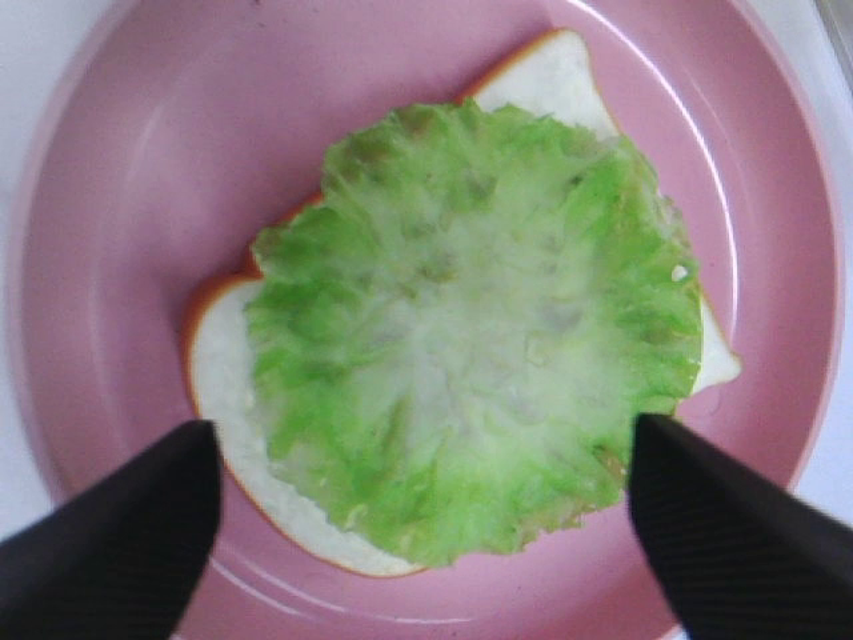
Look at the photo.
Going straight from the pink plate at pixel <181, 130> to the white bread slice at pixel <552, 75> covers 90 mm.
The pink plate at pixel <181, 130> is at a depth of 156 mm.
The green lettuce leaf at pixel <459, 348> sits 164 mm from the camera.
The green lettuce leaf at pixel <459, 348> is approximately 113 mm in width.
